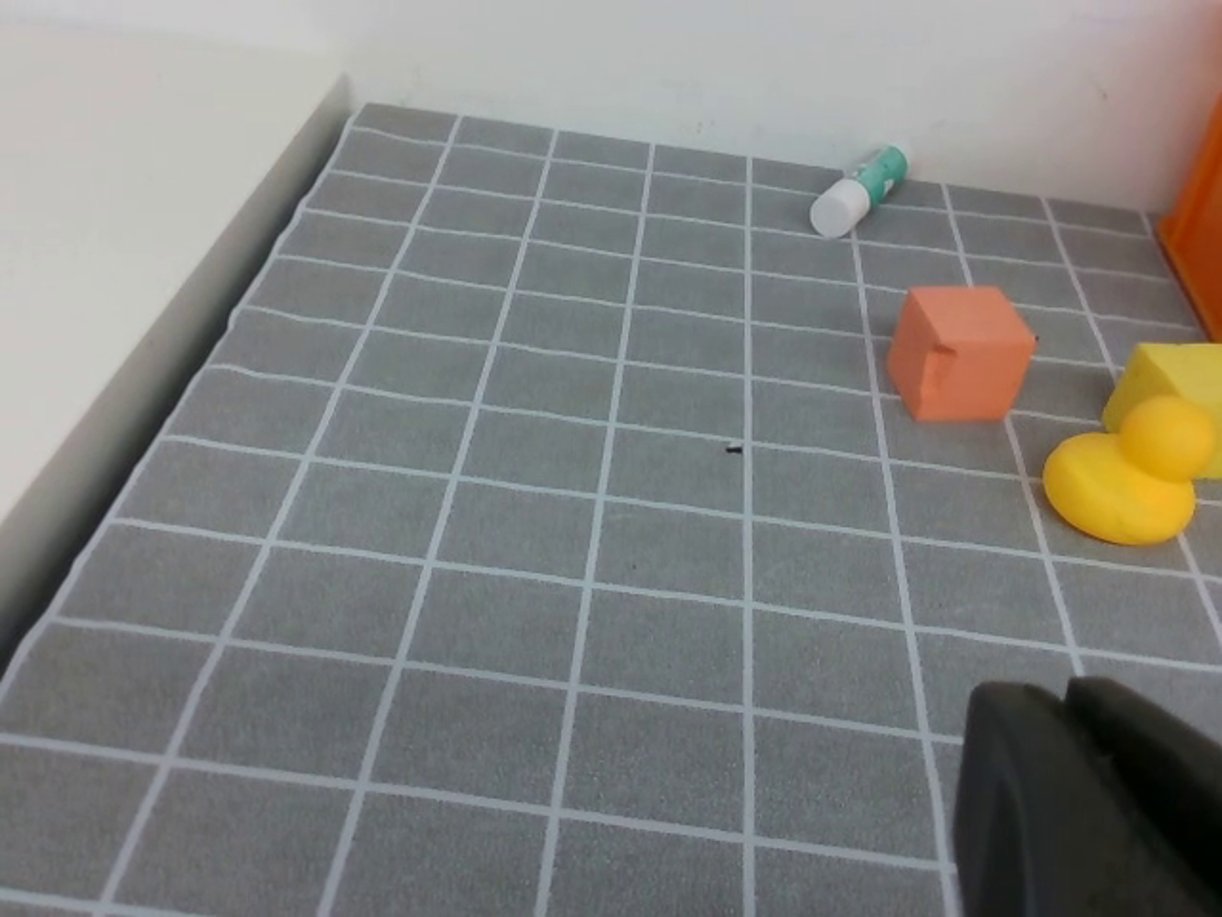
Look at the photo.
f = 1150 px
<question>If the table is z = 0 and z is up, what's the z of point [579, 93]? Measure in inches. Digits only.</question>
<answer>0.8</answer>
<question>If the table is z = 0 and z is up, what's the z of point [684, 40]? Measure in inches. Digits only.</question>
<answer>2.0</answer>
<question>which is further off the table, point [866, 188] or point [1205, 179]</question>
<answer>point [1205, 179]</answer>
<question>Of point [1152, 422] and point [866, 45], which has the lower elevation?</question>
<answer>point [1152, 422]</answer>
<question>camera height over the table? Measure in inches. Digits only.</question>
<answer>9.9</answer>
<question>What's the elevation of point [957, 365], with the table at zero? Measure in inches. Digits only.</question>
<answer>1.0</answer>
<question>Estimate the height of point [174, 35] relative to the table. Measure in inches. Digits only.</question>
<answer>0.7</answer>
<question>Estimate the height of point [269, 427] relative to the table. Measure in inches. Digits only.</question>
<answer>0.0</answer>
